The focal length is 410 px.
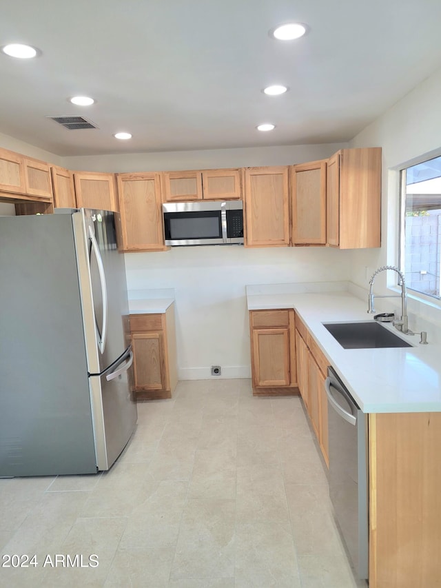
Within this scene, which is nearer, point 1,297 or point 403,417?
point 403,417

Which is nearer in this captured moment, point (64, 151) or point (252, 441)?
point (252, 441)

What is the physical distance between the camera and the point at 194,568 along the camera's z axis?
6.32 ft

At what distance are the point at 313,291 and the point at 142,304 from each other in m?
1.72

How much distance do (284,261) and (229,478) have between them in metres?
2.28

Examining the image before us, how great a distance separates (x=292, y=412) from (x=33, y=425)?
6.66 feet

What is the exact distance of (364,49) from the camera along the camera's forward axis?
72.5 inches

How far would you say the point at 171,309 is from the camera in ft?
13.6

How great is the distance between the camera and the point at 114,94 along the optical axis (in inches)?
90.8

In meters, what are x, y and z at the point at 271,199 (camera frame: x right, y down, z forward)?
(0.47, -0.87, 3.83)

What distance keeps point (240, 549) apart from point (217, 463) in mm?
817

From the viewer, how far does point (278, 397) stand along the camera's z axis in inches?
153

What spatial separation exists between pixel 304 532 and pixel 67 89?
8.61 feet

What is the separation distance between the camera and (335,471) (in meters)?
2.06

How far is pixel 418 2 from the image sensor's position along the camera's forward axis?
1468 mm

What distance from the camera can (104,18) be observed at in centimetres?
149

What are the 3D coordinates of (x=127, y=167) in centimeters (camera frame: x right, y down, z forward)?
(-93, -126, 412)

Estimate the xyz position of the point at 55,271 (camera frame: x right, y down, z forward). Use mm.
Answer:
(-1022, -137, 2562)

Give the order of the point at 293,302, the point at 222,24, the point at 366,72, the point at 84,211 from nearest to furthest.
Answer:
the point at 222,24, the point at 366,72, the point at 84,211, the point at 293,302

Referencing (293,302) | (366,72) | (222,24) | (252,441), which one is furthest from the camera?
(293,302)

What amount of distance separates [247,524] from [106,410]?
1146 millimetres
